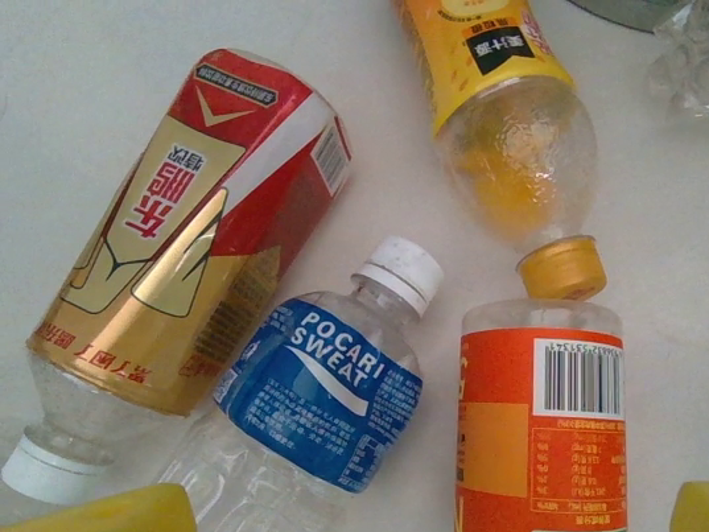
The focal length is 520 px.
1. Sorting the amber yellow-labelled bottle at [515, 137] and the Pocari Sweat bottle at [318, 396] by pixel x in ascending order, which comes first, the Pocari Sweat bottle at [318, 396] or the amber yellow-labelled bottle at [515, 137]?
The Pocari Sweat bottle.
2. If the camera had to face the amber yellow-labelled bottle at [515, 137] squarely, which way would it rotate, left or right?
Right.
3. Would turning the camera left reduce the error in centring the yellow cap at [564, 269]?
No.
4. Would nudging the yellow cap at [564, 269] a little to the left in the camera's view make the gap between the yellow cap at [564, 269] and the gripper smaller or larger?
Smaller.
5. If a printer prints this photo starting from its bottom edge, which of the Pocari Sweat bottle at [318, 396] or the orange-red label at [541, 491] gets printed first?
The orange-red label.
6. With a dark bar growing down from the image's top, would the yellow cap at [564, 269] stay uncovered longer than the orange-red label at [541, 491]?
No.
